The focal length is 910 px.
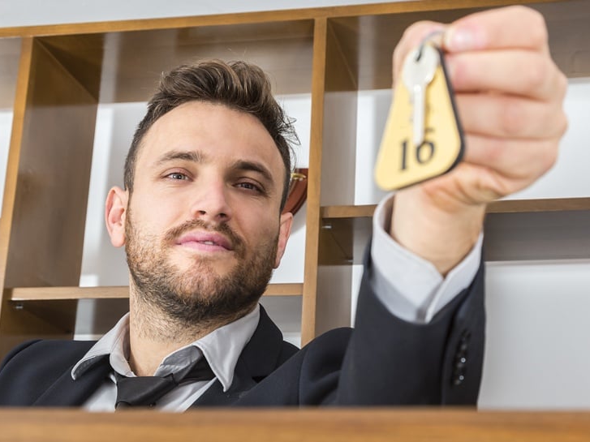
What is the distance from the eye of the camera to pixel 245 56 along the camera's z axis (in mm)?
2565

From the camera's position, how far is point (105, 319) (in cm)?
261

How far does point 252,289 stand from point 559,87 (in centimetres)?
107

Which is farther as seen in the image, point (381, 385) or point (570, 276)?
point (570, 276)

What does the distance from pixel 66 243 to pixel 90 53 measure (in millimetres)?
562

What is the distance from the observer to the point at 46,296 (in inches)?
94.2

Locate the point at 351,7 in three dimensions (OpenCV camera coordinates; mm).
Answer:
(149, -561, 2392)

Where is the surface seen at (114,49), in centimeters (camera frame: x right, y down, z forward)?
(-52, -50, 262)

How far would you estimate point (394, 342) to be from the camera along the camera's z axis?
3.22 feet

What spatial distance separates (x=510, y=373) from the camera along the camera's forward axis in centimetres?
243

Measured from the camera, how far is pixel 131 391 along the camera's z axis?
167cm

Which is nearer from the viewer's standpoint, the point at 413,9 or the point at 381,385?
the point at 381,385

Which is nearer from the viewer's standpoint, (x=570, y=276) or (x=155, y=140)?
(x=155, y=140)

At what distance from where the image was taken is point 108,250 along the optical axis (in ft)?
9.16

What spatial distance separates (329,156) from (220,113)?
1.38ft

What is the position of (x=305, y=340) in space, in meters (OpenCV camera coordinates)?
(0.03, 0.28, 2.15)

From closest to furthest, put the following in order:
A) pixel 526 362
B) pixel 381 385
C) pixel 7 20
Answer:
pixel 381 385 → pixel 526 362 → pixel 7 20

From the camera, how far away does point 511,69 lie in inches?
31.8

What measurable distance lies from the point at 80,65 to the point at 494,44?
2100 mm

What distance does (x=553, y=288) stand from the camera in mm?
2445

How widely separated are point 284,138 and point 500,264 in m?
0.74

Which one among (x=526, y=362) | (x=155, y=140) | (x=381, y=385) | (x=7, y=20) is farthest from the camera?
(x=7, y=20)

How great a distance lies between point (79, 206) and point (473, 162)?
2052mm
